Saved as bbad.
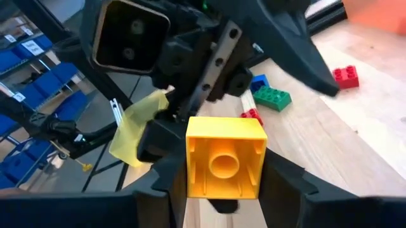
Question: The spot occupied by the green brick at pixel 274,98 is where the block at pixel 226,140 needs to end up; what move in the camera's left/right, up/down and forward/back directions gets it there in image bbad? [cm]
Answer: Right by 11.6cm, up by 4.0cm and forward by 27.9cm.

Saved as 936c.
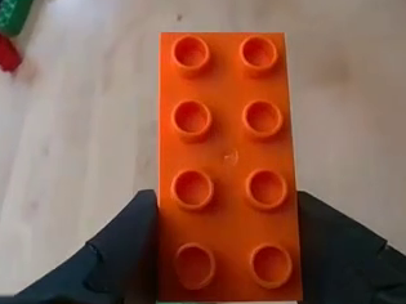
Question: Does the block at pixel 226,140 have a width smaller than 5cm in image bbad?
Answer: Yes.

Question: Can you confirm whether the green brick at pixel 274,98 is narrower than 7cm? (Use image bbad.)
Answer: Yes.

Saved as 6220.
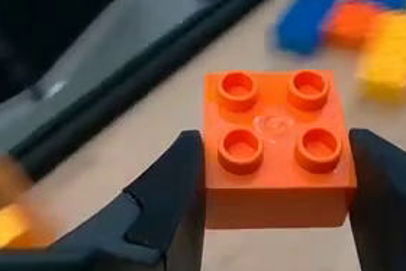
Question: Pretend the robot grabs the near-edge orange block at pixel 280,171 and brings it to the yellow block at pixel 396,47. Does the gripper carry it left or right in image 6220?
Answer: Right.

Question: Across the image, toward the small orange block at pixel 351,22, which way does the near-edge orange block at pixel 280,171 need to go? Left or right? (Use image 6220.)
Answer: Right.

